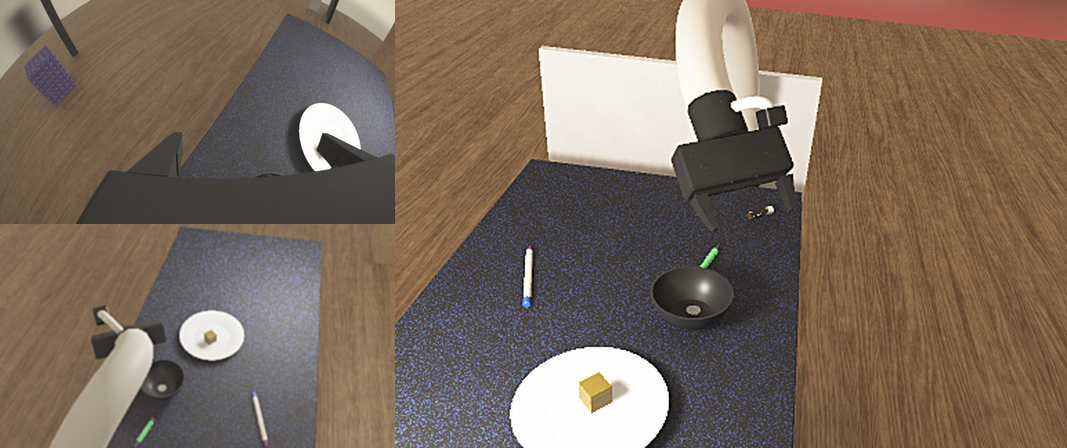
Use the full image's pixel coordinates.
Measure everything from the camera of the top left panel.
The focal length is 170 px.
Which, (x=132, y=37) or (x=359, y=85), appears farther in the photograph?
(x=132, y=37)

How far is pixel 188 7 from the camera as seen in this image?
80.66 inches

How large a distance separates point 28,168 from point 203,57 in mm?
1948

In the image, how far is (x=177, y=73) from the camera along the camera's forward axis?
1.36 meters

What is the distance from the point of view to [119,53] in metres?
1.56

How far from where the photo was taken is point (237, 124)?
0.32 m

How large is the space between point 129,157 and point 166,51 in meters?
1.02

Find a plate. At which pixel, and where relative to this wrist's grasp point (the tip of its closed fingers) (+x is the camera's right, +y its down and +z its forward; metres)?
(324, 123), offset (0.241, 0.004, 0.197)

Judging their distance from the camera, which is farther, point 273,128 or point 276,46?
point 276,46

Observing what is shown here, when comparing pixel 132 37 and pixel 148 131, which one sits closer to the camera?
pixel 148 131

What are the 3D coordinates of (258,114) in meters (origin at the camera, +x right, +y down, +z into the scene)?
(0.122, 0.006, 0.326)

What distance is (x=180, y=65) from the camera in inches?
55.46

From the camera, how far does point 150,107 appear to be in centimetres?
119.3

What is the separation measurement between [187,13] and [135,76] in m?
1.20

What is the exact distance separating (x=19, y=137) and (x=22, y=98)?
2.224 ft

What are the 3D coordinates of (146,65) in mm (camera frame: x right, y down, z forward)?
(-457, -415, 1430)

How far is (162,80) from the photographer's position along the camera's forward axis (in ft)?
4.34

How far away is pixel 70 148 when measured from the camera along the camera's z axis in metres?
1.03
